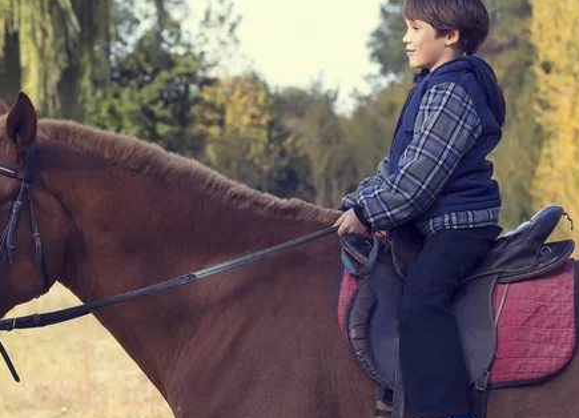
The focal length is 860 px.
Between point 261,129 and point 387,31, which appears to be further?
point 387,31

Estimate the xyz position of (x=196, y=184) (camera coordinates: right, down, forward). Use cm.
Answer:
(-35, -9, 323)

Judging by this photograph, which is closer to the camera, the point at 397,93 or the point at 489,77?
the point at 489,77

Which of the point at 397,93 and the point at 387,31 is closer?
the point at 397,93

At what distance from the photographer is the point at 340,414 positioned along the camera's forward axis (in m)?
2.91

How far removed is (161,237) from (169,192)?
0.17m

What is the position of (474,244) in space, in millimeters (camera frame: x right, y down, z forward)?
(629, 120, 2959)

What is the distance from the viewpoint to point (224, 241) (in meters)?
3.20

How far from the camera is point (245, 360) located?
2.98 meters

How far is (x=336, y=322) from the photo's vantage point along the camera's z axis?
302 centimetres

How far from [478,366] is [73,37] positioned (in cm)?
1227

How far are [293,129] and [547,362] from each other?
39251 mm

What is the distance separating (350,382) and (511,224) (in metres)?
24.1

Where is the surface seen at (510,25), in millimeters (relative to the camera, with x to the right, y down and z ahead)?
(11048, -9162, 43771)

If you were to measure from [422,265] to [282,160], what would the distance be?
30.5 m

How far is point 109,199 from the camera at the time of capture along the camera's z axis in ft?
10.3

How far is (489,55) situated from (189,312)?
43773 millimetres

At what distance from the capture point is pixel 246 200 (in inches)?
128

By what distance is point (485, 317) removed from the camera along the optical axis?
116 inches

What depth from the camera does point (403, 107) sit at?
3.19 m

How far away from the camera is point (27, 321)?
3.15 m

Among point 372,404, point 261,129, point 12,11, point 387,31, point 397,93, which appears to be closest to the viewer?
point 372,404

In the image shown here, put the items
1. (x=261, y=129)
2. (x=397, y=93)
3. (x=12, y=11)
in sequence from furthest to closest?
(x=397, y=93)
(x=261, y=129)
(x=12, y=11)
